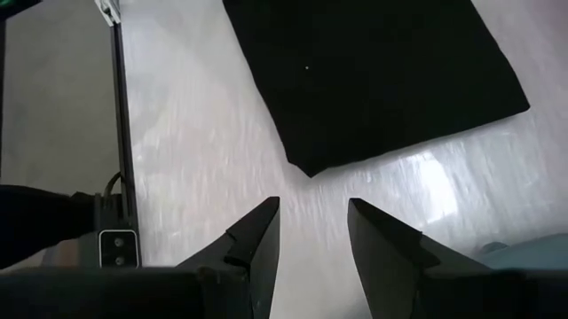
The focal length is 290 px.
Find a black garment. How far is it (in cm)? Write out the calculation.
Pixel: (383, 73)
Edge pixels: (259, 90), (483, 23)
Size in pixels = √((483 − 259)² + (90 − 23)²) = 234 px
Physical size ≈ 22.3 cm
Distance from the camera = focal length × physical size ÷ size in pixels = 290 × 22.3 ÷ 234 = 27.6 cm
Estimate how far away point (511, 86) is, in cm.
24.7
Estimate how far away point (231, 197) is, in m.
0.30
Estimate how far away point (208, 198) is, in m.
0.31
